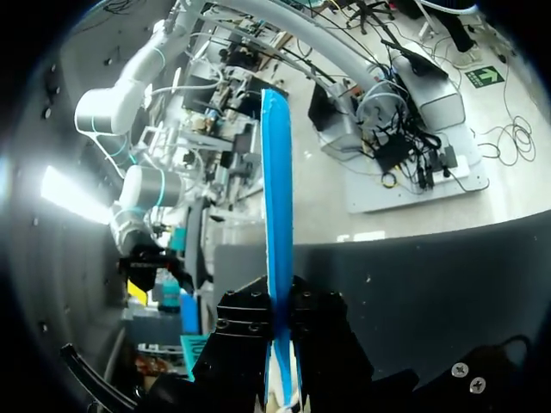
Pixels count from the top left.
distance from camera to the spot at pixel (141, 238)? 281 mm
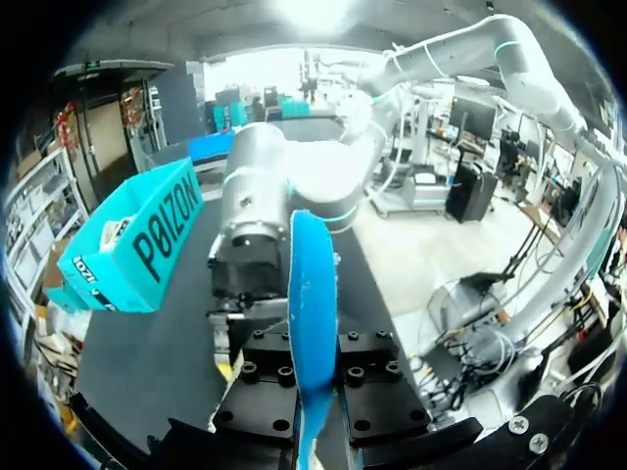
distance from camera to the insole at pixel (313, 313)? 65 mm
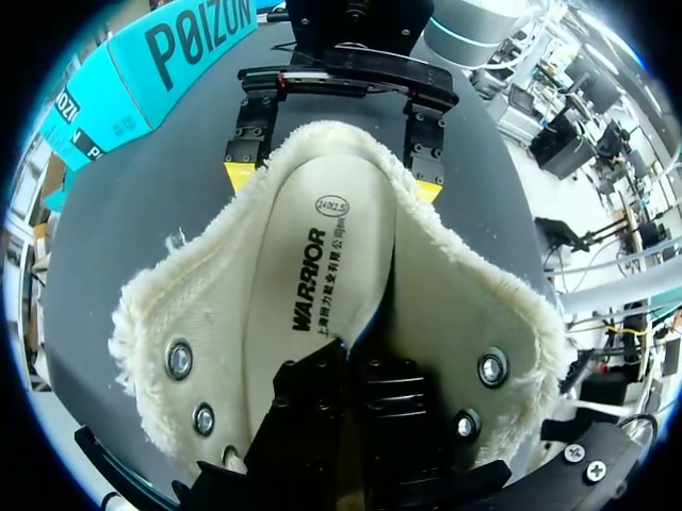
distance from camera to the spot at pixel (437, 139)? 111 mm
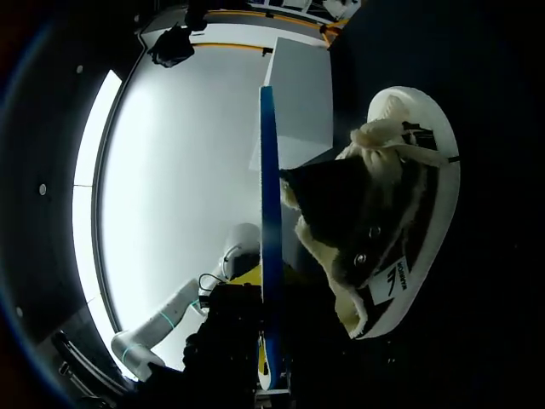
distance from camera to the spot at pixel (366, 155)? 108 mm
